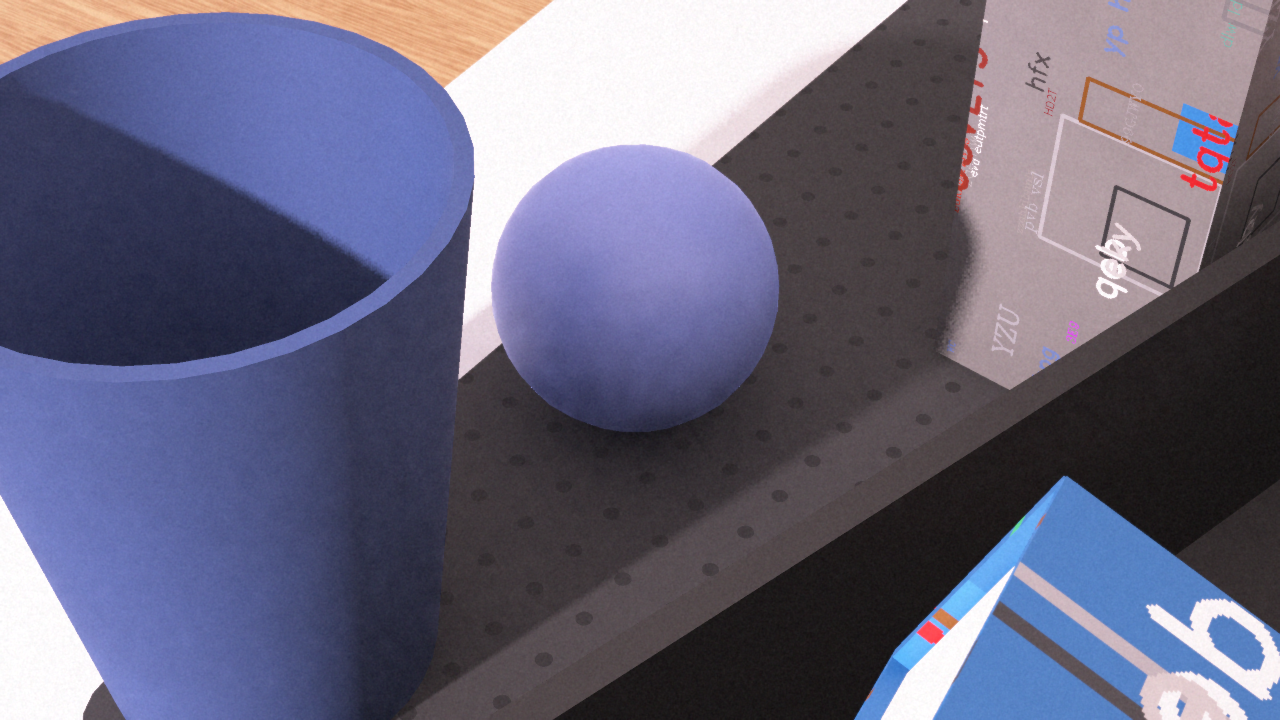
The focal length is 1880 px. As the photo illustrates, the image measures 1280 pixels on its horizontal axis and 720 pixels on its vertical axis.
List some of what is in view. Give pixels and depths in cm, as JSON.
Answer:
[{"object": "ball", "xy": [635, 287], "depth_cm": 34.2}]

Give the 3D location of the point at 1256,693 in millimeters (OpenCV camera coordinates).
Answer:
(51, 27, 154)

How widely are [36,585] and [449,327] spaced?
0.408ft

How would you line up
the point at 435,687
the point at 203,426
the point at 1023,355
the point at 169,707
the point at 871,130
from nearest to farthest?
the point at 203,426, the point at 169,707, the point at 435,687, the point at 1023,355, the point at 871,130

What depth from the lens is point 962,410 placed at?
0.39 metres

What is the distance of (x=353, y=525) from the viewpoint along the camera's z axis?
0.28 metres

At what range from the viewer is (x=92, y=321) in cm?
31.9

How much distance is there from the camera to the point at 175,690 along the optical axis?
0.990 feet

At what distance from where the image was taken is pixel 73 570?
28.2 cm

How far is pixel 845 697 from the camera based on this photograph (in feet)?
0.96

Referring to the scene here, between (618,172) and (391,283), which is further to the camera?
(618,172)

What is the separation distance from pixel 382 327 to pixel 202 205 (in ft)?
0.26

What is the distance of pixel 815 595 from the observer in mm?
267

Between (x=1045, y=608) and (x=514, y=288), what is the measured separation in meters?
0.21

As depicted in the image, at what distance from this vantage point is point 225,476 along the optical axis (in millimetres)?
258

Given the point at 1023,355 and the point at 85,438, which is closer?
the point at 85,438

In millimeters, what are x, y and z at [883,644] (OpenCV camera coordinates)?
(38, 44, 291)

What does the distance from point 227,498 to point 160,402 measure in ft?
0.08
